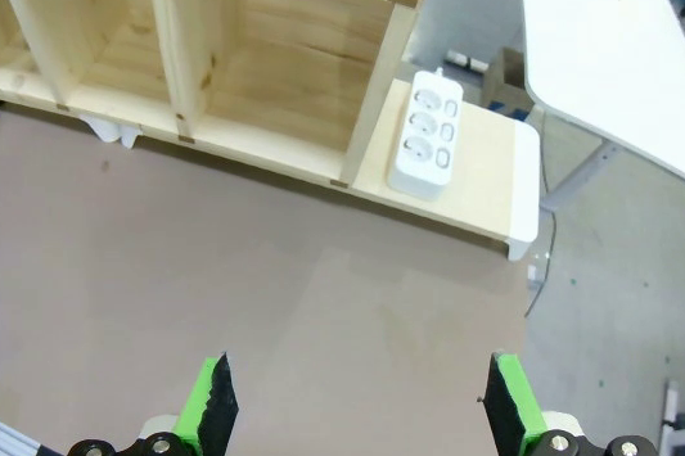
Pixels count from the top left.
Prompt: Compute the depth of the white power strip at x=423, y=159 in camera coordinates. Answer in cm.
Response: Maybe 53.4 cm.

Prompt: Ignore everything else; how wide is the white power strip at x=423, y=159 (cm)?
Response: Just about 6.9 cm.

